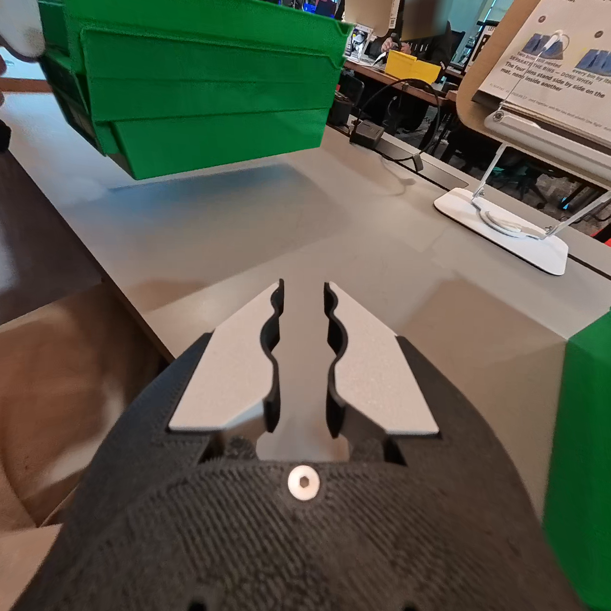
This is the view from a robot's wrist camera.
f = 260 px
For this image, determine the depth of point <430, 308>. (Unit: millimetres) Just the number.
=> 279
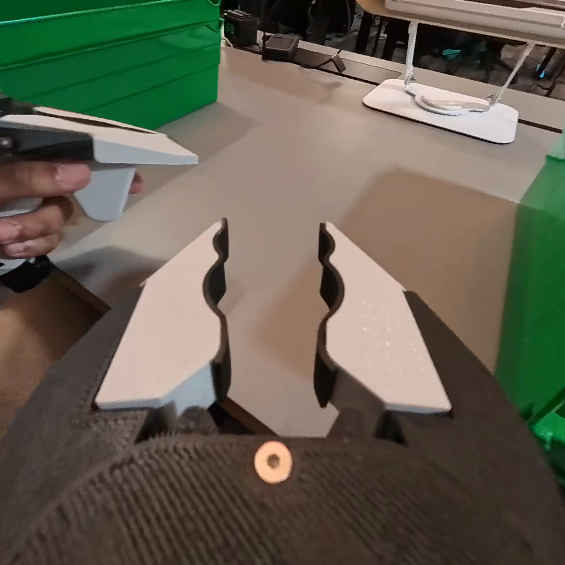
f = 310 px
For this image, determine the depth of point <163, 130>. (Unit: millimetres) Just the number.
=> 373
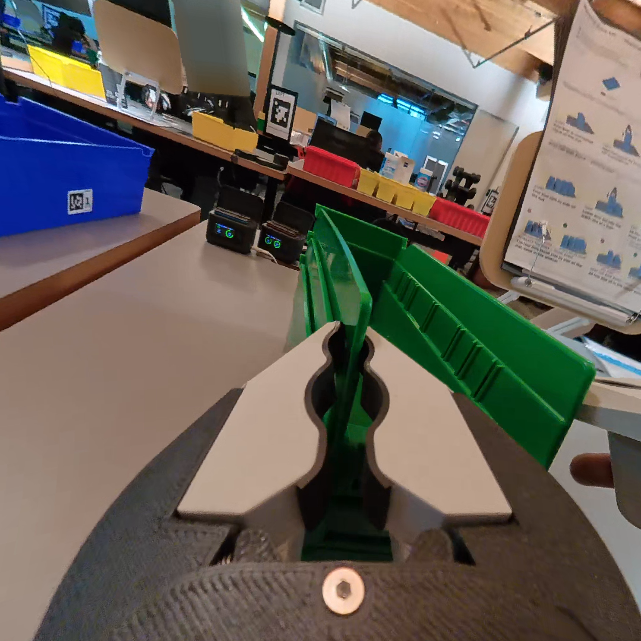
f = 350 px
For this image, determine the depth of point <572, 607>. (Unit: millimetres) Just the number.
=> 45
